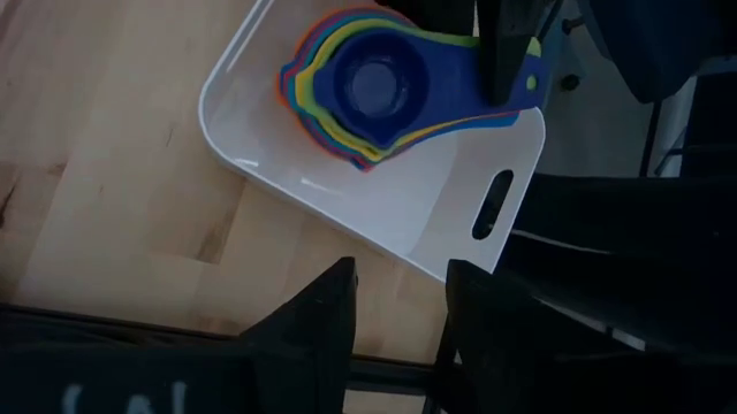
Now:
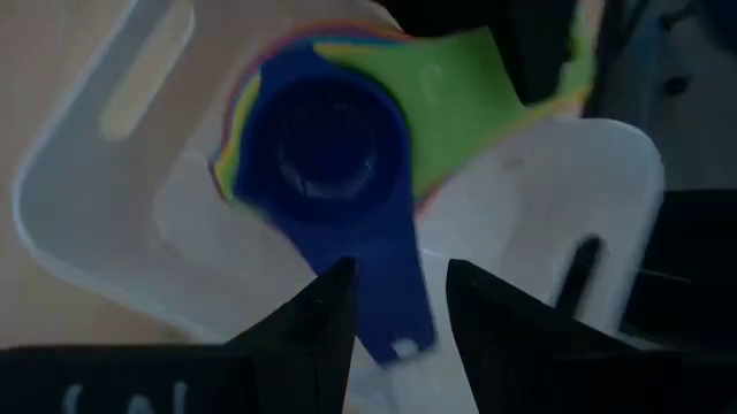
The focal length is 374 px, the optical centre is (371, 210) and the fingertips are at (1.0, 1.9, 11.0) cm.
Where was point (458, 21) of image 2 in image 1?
[450, 27]
